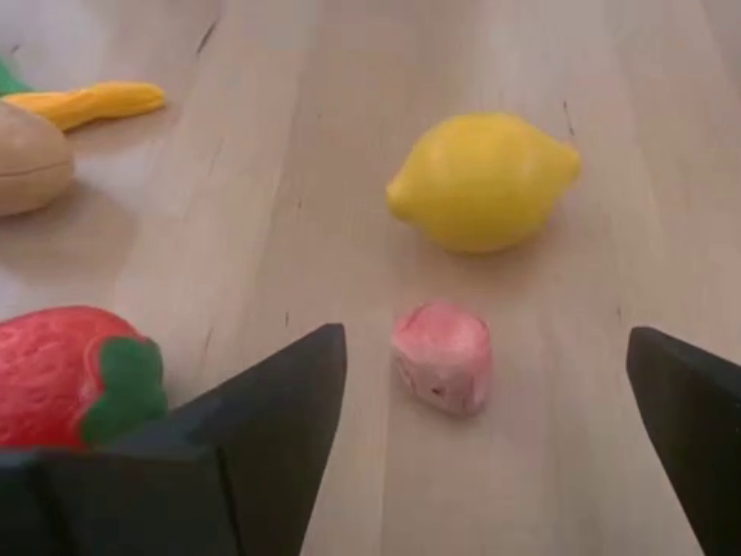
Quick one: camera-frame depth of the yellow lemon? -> 5.7 inches
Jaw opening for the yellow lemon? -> 1.8 inches
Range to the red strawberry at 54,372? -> 4.3 inches
